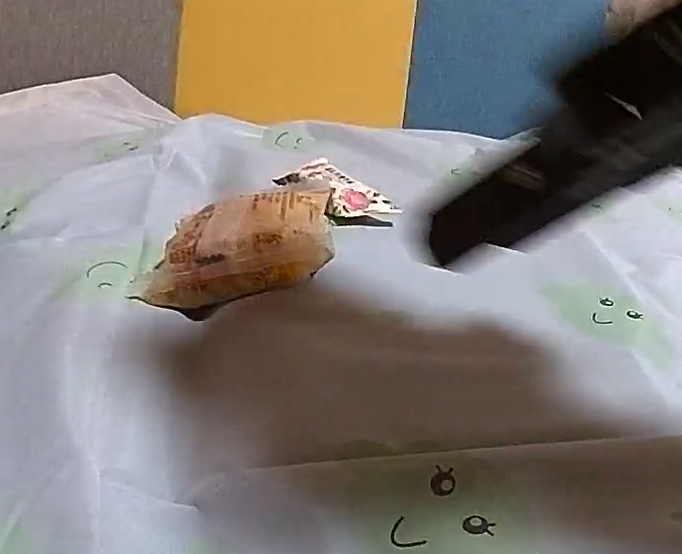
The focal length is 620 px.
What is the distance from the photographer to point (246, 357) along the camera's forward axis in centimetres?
19.9

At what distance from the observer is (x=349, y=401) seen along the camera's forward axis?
0.585ft

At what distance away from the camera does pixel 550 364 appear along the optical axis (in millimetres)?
205

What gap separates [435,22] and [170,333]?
921 millimetres

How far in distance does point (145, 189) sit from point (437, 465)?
248 millimetres

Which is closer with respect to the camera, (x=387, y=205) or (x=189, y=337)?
(x=189, y=337)

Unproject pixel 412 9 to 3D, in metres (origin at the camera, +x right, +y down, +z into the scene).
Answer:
(0.095, -0.462, 0.974)

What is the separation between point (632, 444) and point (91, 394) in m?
0.169

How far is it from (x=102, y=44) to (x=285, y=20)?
0.969 feet

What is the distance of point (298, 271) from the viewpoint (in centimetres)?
23.6

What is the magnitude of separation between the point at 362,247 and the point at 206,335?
90mm

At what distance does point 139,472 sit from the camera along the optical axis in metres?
0.151

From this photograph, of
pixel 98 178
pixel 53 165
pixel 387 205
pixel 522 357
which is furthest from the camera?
pixel 53 165

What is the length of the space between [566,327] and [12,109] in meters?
0.711

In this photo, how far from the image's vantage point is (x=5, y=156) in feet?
1.449

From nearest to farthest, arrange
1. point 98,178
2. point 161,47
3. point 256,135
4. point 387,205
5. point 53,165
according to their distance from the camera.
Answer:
point 387,205 < point 98,178 < point 53,165 < point 256,135 < point 161,47

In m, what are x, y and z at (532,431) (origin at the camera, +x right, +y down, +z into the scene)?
(0.056, 0.045, 0.170)

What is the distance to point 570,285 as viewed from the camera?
0.269 m

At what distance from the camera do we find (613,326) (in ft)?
0.781

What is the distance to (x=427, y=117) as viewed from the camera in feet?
3.383

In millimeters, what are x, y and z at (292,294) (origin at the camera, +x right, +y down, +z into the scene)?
(-18, 6, 235)

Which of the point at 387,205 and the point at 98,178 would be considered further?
the point at 98,178

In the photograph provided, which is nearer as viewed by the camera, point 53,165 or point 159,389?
point 159,389
